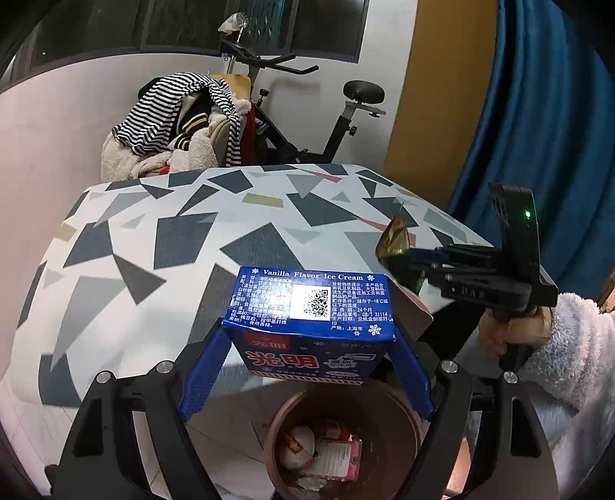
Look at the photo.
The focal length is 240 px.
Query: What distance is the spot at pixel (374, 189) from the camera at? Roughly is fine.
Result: ~63 centimetres
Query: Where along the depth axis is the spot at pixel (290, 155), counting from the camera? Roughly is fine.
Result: ~104 centimetres
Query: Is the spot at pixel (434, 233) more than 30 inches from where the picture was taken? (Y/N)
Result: N
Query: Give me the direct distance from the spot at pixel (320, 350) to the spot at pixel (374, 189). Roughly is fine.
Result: ~60 centimetres
